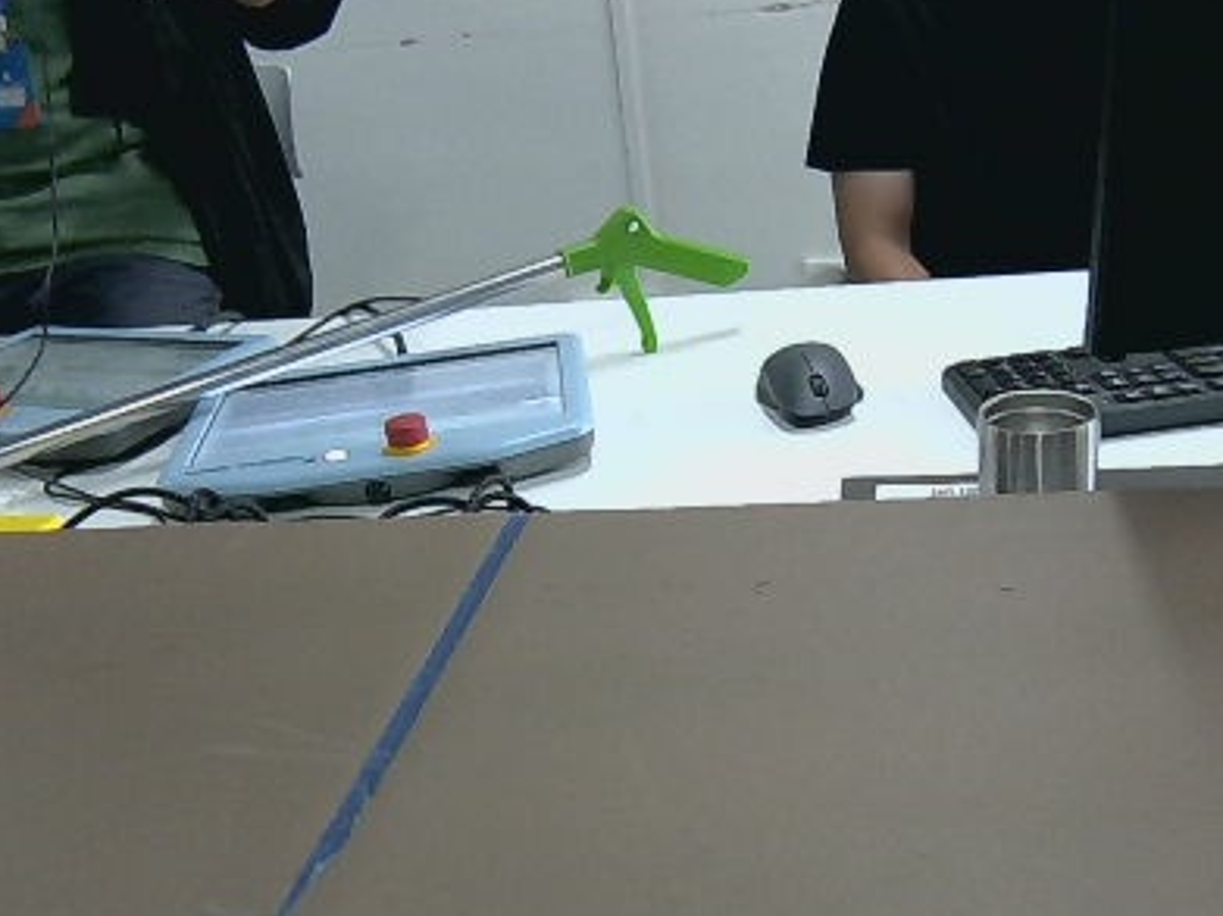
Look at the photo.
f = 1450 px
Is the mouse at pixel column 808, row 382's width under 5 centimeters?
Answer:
No
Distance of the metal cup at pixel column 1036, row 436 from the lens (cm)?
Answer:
67.7
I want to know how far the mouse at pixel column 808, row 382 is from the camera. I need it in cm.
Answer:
103.1
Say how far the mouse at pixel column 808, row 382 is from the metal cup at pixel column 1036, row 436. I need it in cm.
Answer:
37.0
